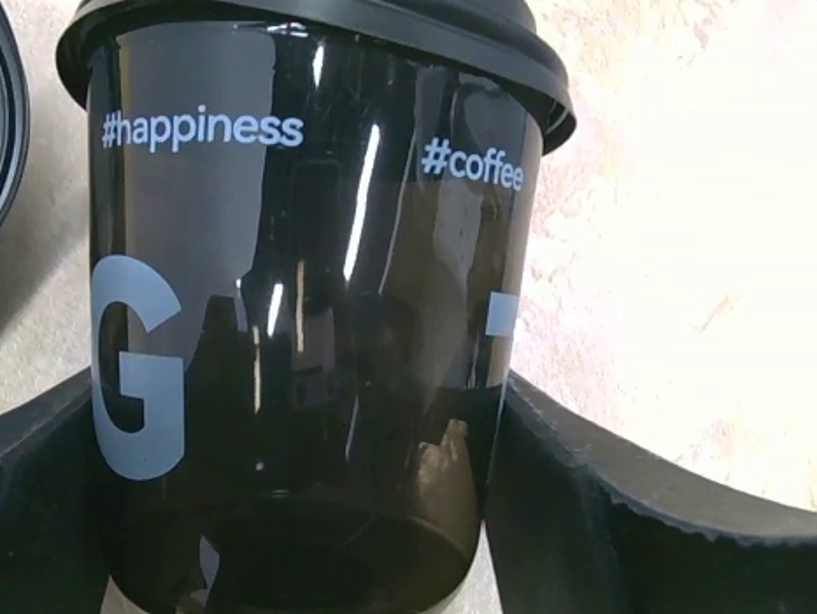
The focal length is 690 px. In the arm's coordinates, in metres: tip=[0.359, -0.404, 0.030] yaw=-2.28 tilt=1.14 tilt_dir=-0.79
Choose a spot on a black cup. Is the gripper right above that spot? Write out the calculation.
Black cup: pixel (325, 100)
Where the gripper would land: (304, 378)
Gap right in the picture ≈ -0.007 m (measured parallel to the ground, though from here the point appears right of the landing spot)
Gap up in the picture ≈ 0.025 m
Picture right, in the arm's axes = (cos(yaw), sin(yaw)) = (cos(-2.28), sin(-2.28)) = (-0.651, -0.759)
Picture up, in the arm's axes = (-sin(yaw), cos(yaw)) = (0.759, -0.651)
Move = gap right × picture right + gap up × picture up = -0.007 × (-0.651, -0.759) + 0.025 × (0.759, -0.651) = (0.024, -0.011) m
Target = tip + move = (0.359, -0.404) + (0.024, -0.011) = (0.383, -0.415) m
Length of the move = √(0.024² + (-0.011)²) = 0.026 m
Lined up (within 0.02 m)? 0.026 ≥ 0.02, so no
